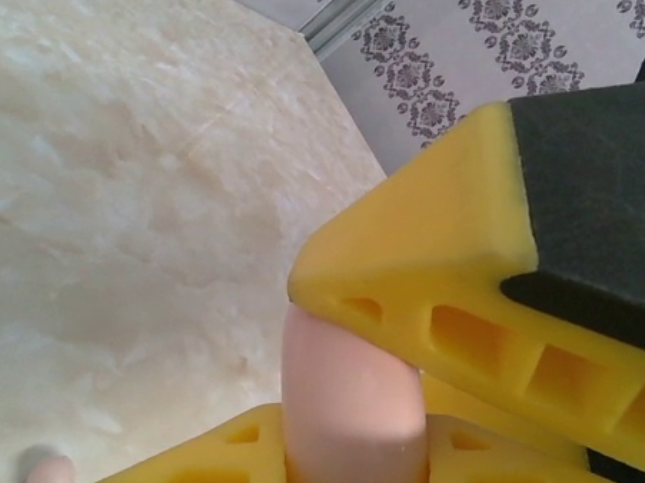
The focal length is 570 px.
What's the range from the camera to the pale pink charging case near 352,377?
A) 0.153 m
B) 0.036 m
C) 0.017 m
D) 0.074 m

D

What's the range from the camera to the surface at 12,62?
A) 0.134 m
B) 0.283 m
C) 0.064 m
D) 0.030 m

B

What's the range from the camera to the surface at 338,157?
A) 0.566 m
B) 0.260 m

A

